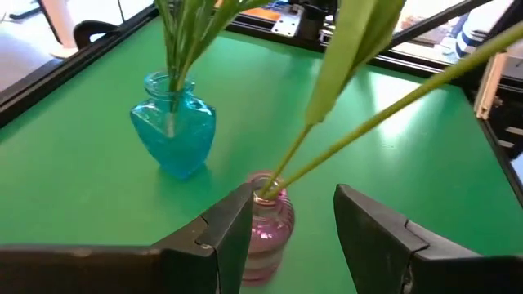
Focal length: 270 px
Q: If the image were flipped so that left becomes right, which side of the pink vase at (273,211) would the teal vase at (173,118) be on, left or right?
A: right
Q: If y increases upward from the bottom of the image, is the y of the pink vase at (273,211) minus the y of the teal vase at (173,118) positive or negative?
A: negative
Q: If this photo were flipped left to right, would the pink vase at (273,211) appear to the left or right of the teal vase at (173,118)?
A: left
